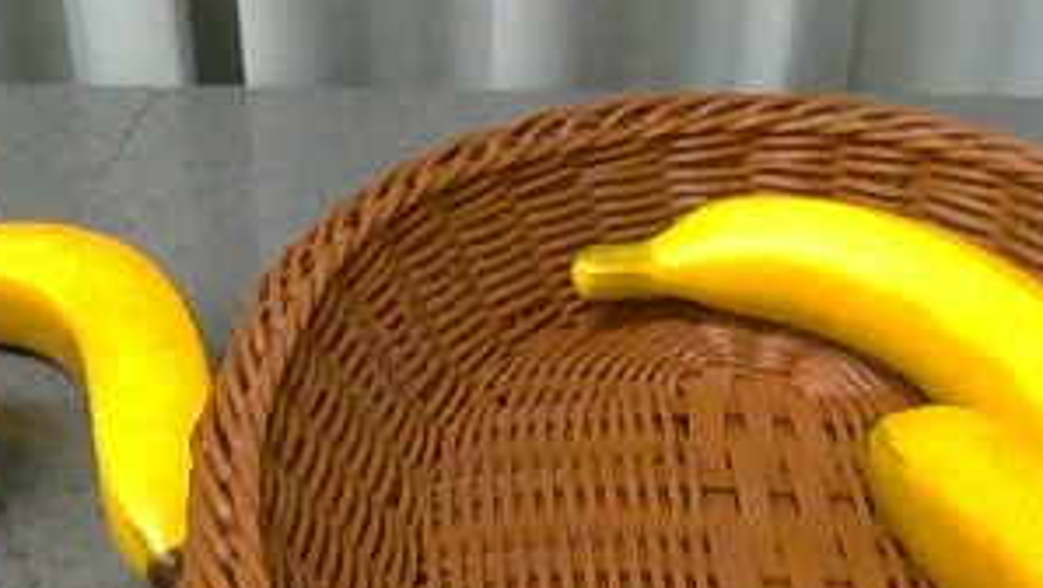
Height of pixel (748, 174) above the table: 5.2 centimetres
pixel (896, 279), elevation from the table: 4.7 centimetres
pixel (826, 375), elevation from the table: 1.5 centimetres
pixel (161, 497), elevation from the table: 2.9 centimetres
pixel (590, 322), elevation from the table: 1.8 centimetres
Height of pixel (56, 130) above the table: 0.0 centimetres
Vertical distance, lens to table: 22.9 centimetres
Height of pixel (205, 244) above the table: 0.0 centimetres
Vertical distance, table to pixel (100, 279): 3.8 centimetres
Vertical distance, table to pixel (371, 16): 2.4 centimetres
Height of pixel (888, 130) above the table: 6.9 centimetres
